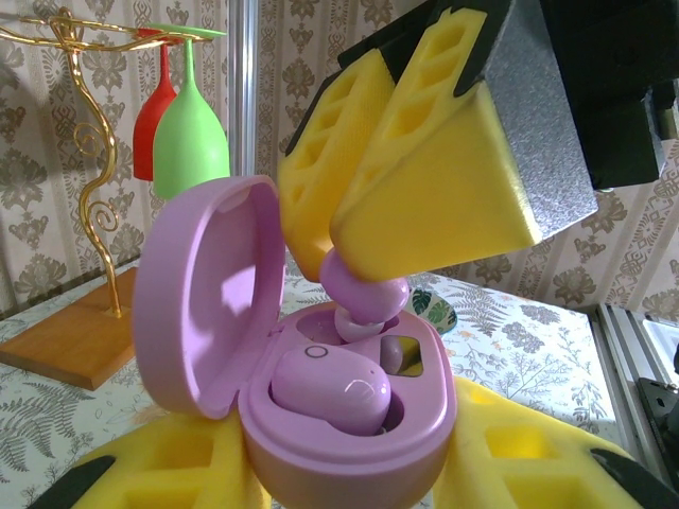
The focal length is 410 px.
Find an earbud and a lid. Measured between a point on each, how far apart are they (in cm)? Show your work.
Earbud: at (326, 382), depth ≈ 6.7 cm
Lid: at (208, 286), depth ≈ 7.8 cm
Offset in the image plane ≈ 2.7 cm
Depth offset = 7.8 - 6.7 = 1.1 cm
Total distance = √(offset in the image plane² + depth offset²) = √(2.7² + 1.1²) = 2.9 cm
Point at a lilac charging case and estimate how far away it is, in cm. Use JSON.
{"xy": [210, 338], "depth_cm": 7.7}
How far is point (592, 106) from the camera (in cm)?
10.8
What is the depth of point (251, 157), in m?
0.871
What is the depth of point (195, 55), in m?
0.706
